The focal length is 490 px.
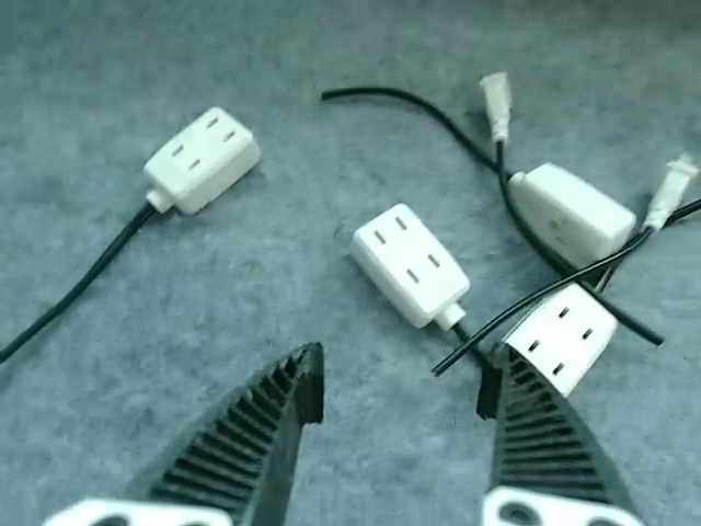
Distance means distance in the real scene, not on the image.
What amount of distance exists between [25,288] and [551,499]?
22.2cm

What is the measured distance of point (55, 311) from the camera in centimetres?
20.4

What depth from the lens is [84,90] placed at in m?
0.264

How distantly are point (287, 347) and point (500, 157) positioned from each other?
138 millimetres

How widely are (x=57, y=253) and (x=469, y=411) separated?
0.626ft

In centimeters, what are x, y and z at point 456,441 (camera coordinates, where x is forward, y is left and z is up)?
(19.4, -3.6, -6.9)

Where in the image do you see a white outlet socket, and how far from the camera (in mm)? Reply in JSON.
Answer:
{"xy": [411, 263], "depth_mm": 206}

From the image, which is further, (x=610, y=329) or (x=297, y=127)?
(x=297, y=127)

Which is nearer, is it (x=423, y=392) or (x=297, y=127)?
(x=423, y=392)

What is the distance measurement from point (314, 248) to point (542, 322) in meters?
0.103

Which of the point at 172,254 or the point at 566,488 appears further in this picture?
the point at 172,254

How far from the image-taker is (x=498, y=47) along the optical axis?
296 mm

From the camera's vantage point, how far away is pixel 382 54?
0.949ft

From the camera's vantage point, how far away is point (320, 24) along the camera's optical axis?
0.298m

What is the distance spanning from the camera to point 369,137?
26.0 centimetres

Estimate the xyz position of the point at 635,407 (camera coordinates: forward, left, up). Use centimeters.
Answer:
(20.5, -11.2, -5.9)

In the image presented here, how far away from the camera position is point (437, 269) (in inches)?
8.15

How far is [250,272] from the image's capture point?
0.719 feet
